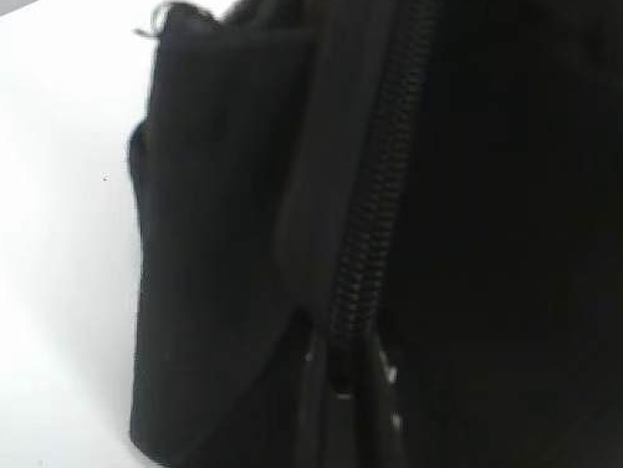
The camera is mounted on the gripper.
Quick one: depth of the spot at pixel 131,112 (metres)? Approx. 0.332 metres
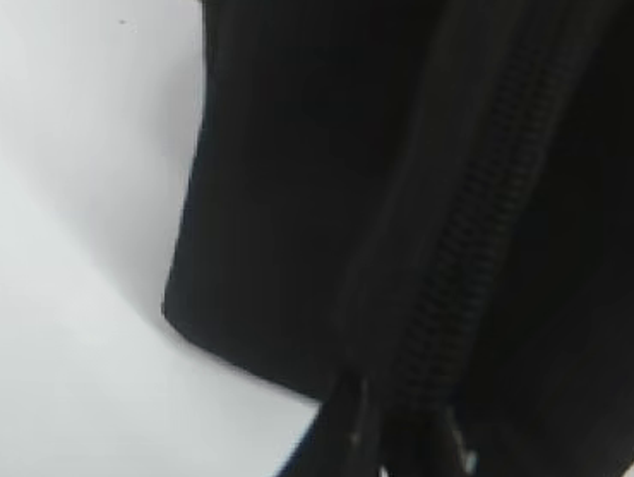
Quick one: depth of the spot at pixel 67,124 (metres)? Approx. 0.318 metres
